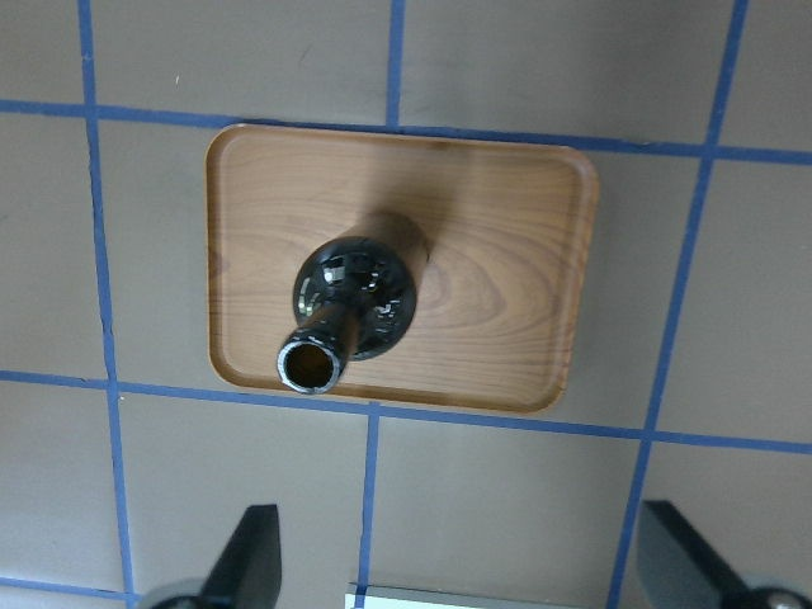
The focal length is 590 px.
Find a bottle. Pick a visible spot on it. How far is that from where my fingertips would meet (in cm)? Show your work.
Where the fingertips would meet: pixel (455, 517), depth ≈ 16.0 cm
Bottle: pixel (357, 284), depth ≈ 31.2 cm
Forward = object depth - fingertip depth = 31.2 - 16.0 = 15.2 cm
Right of the fingertips ≈ -4.0 cm
Down from the fingertips ≈ -6.9 cm
Distance = √(forward² + right² + down²) = √(15.2² + (-4.0)² + (-6.9)²) = 17.2 cm
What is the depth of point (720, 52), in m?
0.428
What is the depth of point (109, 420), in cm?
55.3
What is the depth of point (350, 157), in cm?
46.8
